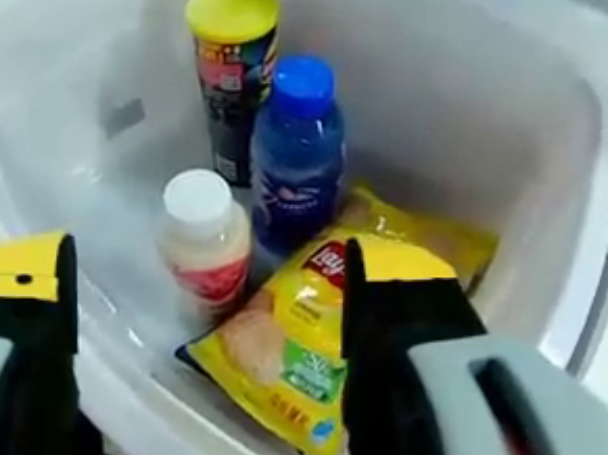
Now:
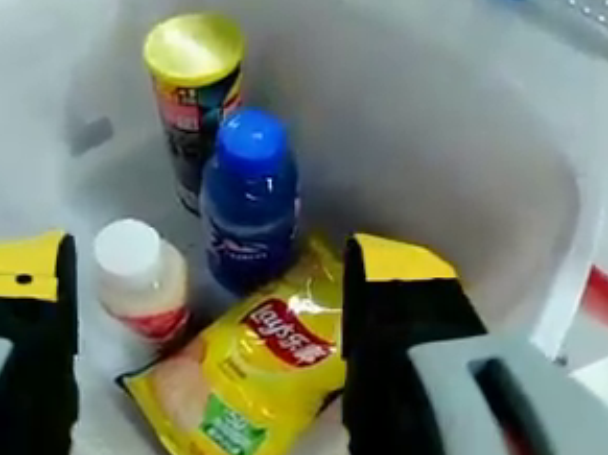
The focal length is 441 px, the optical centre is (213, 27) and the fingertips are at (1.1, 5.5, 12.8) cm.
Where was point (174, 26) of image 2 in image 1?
out of view
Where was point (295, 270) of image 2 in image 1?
[347, 214]
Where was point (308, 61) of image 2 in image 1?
[336, 18]
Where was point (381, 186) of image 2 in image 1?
[413, 130]
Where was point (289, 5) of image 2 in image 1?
out of view
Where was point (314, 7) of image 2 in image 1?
out of view
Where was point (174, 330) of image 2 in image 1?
[236, 287]
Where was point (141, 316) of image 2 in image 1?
[207, 269]
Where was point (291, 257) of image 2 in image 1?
[339, 205]
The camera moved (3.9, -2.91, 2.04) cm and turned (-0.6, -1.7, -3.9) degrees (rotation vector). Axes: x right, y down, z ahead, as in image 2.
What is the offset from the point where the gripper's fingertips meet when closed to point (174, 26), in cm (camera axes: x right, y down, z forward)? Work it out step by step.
In image 1: out of view, so can't triangulate
Depth by eye ~ 32.4 cm
Right of the camera = (x - centre x) * depth / focal length = (174 - 213) * 32.4 / 441 = -2.9 cm
Down from the camera = (y - centre y) * depth / focal length = (26 - 27) * 32.4 / 441 = -0.1 cm
From the fingertips = (right, down, depth) - fingertips = (-2.9, -0.1, 32.4) - (1.1, 5.5, 12.8) = (-4.0, -5.6, 19.6) cm
Between the fingers? no
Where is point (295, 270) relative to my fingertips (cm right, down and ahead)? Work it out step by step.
In image 1: (347, 214)
Lens distortion: large, but it has little effect on this depth
Corrected for the turn = (347, 214) rotated by (0.6, 1.7, 3.9) degrees = (348, 219)
Parallax in x = 348 - 295 = 53 px
Pixels from centre = 348 - 213 = 135 px
Depth = (focal length * move right - pixels from centre * move ahead) / parallax = (441 * 3.9 - 135 * 2.04) / 53 = (1719.9 - 275.4) / 53 = 1444.5 / 53 = 27.3 cm
Right of the camera ~ 5.8 cm
Down from the camera ~ 17.1 cm
From the fingertips = (right, down, depth) - fingertips = (5.8, 17.1, 27.3) - (1.1, 5.5, 12.8) = (4.7, 11.6, 14.5) cm
Between the fingers? no
